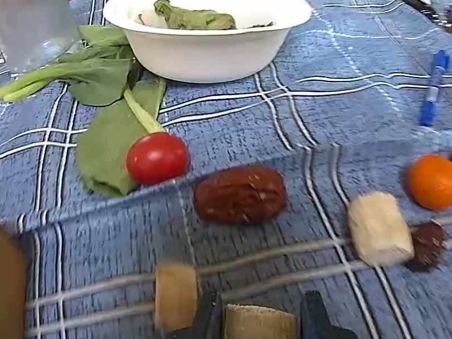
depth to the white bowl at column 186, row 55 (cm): 19.7
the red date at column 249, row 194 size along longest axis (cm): 4.4
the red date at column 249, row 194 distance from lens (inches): 6.1
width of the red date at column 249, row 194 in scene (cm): 2.6
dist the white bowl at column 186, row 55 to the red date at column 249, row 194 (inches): 4.2
